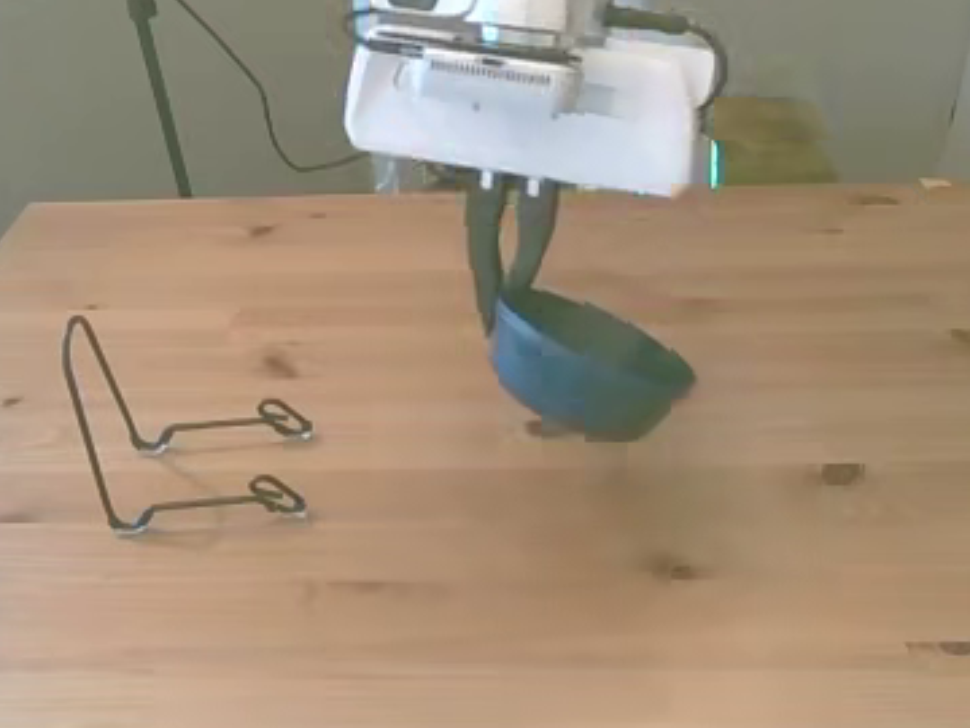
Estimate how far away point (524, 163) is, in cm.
57.8
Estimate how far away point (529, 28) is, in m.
0.538
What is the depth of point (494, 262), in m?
0.602
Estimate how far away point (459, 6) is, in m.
0.548
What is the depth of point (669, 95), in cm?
54.7
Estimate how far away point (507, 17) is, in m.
0.537
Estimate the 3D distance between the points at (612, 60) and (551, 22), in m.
0.040
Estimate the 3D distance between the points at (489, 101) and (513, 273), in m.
0.098
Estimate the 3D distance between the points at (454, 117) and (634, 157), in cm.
10.3
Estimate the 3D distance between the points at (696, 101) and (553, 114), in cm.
7.6
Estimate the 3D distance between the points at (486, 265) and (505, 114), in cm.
8.8
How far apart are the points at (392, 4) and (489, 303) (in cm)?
17.5
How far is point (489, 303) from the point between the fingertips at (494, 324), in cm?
1.9
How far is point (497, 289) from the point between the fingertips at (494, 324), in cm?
2.7
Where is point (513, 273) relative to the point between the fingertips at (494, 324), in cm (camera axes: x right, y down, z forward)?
1.1, -3.0, -2.2
